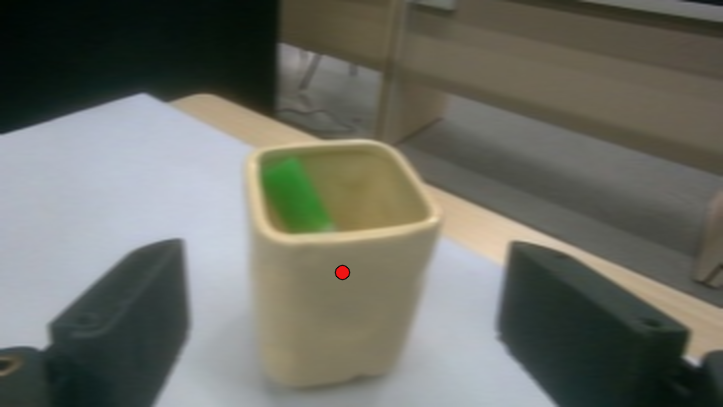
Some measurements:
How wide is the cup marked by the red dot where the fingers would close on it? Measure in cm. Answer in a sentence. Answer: That'd be about 8.0 cm.
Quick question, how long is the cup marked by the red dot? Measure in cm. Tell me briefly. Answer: 13.1 cm, roughly.
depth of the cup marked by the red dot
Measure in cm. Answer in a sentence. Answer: The cup marked by the red dot sits about 17.9 cm away.
